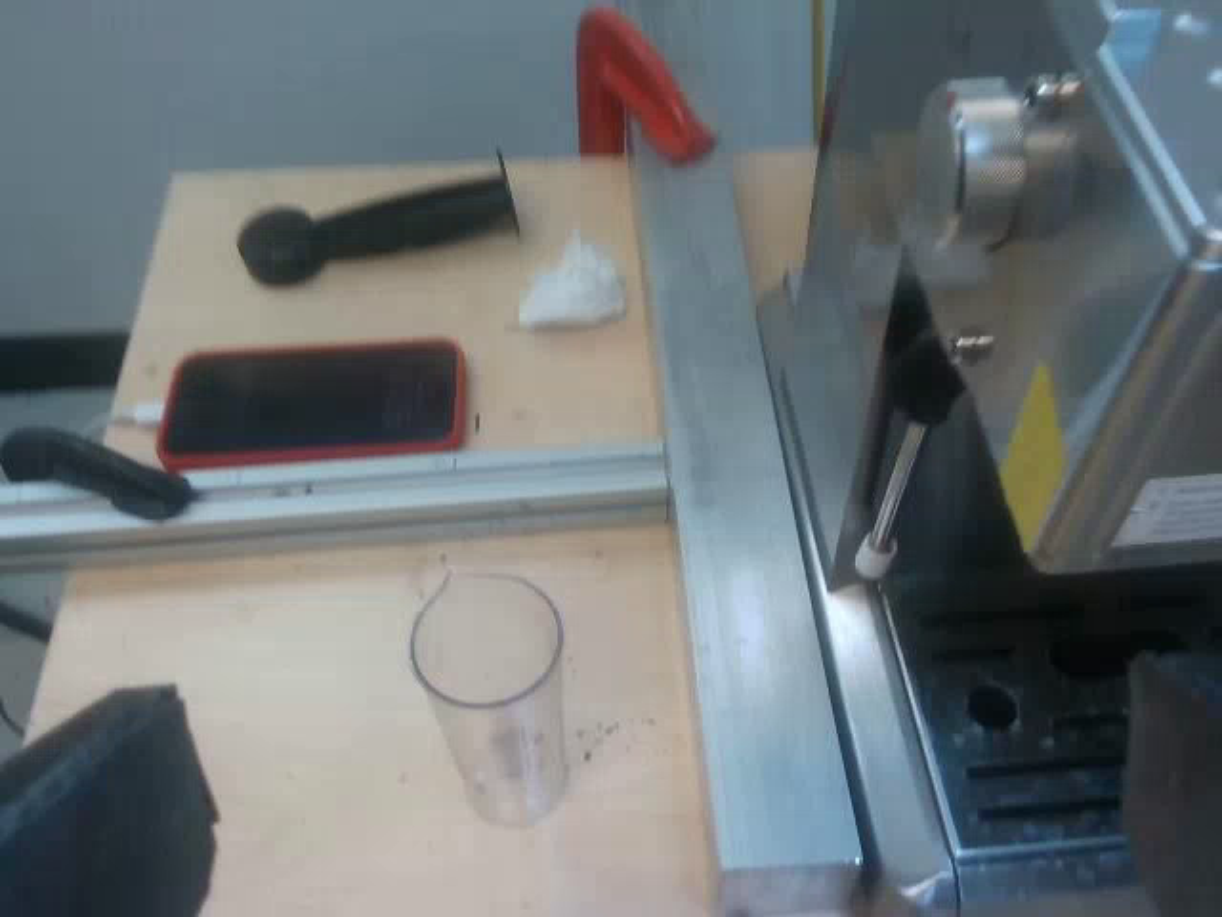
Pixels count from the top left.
In pixel coordinates, is x of the cross rail near (342,493) minus x of the long aluminium rail near (736,572) negative or positive? -> negative
If this photo were cropped to just its right half, would most of the red case near (314,402) survive the crop? -> no
Does the espresso machine near (1072,287) come after or before the image centre in a right-to-left scan? -> before
Suppose someone mistakenly exchanged the positions of the long aluminium rail near (736,572) and the cross rail near (342,493). Would the long aluminium rail near (736,572) end up on the right or left of the cross rail near (342,493) from this camera's view? -> left
